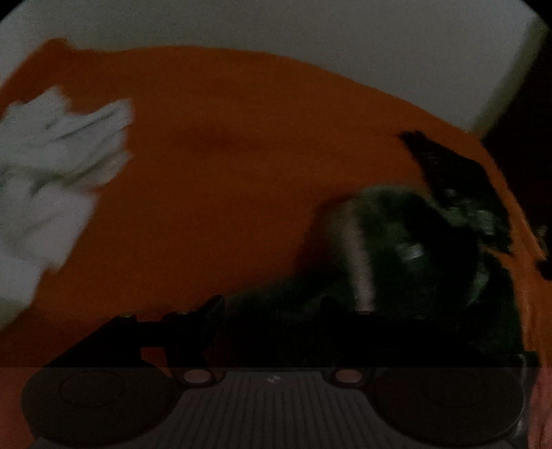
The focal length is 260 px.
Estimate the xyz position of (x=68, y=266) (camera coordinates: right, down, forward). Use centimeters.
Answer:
(-21.4, 2.8, 20.1)

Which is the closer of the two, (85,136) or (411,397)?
(411,397)

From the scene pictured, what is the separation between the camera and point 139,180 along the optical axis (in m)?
0.273

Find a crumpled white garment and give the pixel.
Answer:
(52, 166)

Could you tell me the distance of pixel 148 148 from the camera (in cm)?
30.1

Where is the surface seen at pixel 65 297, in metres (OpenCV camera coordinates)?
(-0.205, 0.057, 0.184)

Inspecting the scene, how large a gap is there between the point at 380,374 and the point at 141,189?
29.5cm

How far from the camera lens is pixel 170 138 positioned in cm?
31.8

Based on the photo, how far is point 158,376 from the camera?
61 mm

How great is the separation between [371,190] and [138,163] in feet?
0.977

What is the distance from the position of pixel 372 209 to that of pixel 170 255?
22.5cm

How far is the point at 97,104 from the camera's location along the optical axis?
0.321 m

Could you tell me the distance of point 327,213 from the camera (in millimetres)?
316

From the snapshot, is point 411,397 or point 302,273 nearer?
point 411,397

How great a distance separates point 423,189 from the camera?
1.334ft

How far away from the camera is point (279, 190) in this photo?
31.7cm

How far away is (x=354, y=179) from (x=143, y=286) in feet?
1.035

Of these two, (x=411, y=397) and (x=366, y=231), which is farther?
(x=366, y=231)
